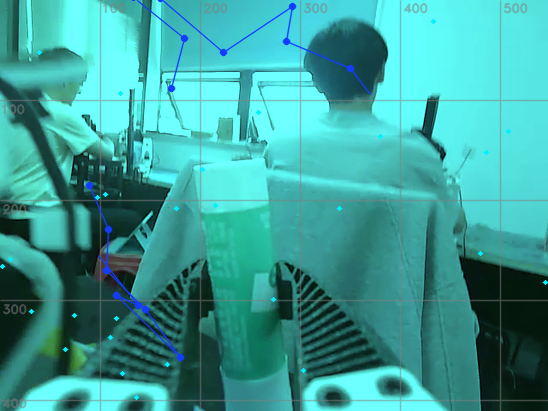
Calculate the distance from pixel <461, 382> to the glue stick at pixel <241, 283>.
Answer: 472 mm
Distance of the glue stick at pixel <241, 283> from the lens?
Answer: 117 mm
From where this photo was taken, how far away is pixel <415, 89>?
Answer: 1900 mm
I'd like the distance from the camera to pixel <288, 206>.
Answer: 544 mm
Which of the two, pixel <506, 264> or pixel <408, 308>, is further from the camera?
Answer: Pixel <506, 264>
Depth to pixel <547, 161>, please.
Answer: 1570 mm
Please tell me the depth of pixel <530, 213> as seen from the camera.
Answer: 1606 mm
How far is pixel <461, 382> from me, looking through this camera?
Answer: 473 mm
